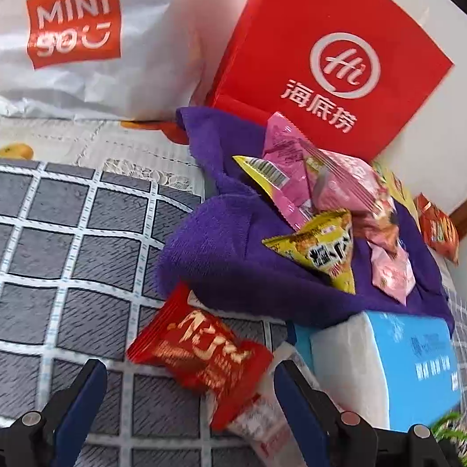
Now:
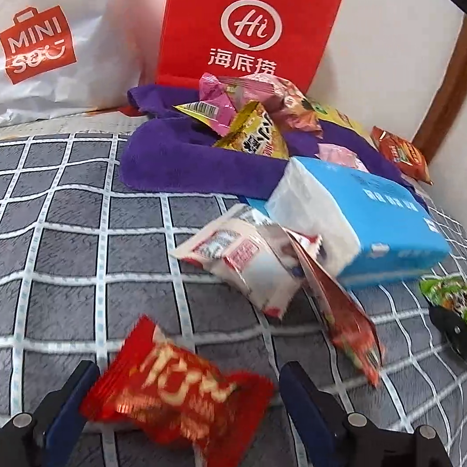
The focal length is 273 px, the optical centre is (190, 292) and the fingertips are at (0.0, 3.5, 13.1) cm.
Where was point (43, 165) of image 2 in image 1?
[53, 221]
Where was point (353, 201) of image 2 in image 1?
[402, 382]
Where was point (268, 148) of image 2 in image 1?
[336, 268]
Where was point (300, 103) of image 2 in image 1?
[388, 215]
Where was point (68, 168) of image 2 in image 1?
[88, 242]
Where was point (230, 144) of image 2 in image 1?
[294, 243]
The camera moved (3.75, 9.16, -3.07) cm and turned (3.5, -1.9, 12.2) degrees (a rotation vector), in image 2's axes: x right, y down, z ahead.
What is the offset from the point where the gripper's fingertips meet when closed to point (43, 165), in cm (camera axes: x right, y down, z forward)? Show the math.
In image 1: (53, 221)
Lens distortion: too large to triangulate
Depth by eye ≈ 19.0 cm
Right of the camera ≈ -12.6 cm
Down from the camera ≈ -10.9 cm
From the fingertips = (right, down, depth) - fingertips = (-12.6, -10.9, 19.0) - (0.0, 3.5, 13.1) = (-12.6, -14.4, 5.9) cm
Would closing now pinch that exact spot? no
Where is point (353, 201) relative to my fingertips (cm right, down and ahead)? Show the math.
In image 1: (402, 382)
Lens distortion: too large to triangulate
Depth by eye ≈ 13.8 cm
Right of the camera ≈ 9.9 cm
Down from the camera ≈ -5.5 cm
From the fingertips = (right, down, depth) - fingertips = (9.9, -5.5, 13.8) - (0.0, 3.5, 13.1) = (9.9, -9.0, 0.7) cm
Would closing now pinch that exact spot? no
